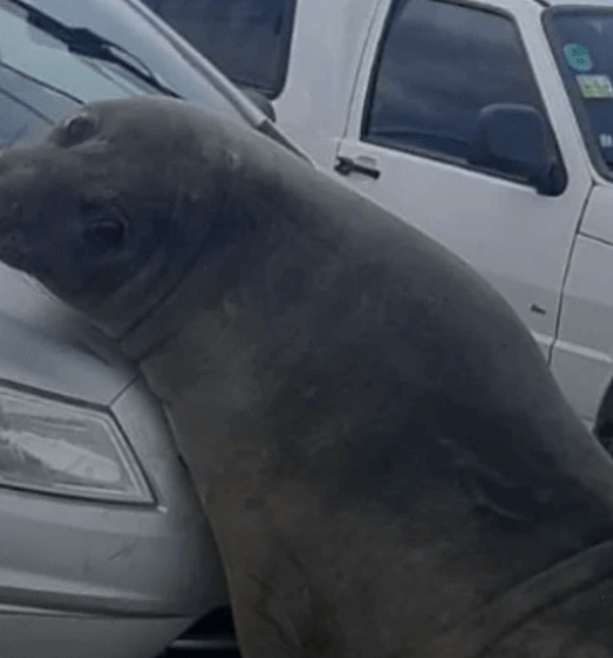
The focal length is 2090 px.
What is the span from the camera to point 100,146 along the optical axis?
5127 mm

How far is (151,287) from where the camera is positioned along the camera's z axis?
16.2 ft

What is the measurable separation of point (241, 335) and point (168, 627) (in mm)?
698

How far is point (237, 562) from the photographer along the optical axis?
184 inches

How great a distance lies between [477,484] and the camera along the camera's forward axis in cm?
463

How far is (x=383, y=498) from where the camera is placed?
461 cm

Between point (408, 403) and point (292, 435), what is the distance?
274 mm

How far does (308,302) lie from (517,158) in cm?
308

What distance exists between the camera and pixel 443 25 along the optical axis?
8.46 metres

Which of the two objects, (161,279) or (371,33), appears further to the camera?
(371,33)

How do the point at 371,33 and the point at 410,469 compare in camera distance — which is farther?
the point at 371,33

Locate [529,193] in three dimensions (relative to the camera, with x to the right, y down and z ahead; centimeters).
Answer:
(84, -51, 788)

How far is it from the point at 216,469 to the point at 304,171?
925 mm

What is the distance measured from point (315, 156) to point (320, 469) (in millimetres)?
4128

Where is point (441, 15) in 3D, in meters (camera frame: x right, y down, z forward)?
(0.54, -1.26, 8.47)

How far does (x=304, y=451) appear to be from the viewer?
471 centimetres

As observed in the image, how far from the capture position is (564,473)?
4719mm

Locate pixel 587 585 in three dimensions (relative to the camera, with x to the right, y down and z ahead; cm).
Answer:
(60, 55, 445)

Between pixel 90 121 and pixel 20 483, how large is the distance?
3.25 feet

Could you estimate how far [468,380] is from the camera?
4.83 metres

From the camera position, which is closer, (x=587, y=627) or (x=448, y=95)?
(x=587, y=627)
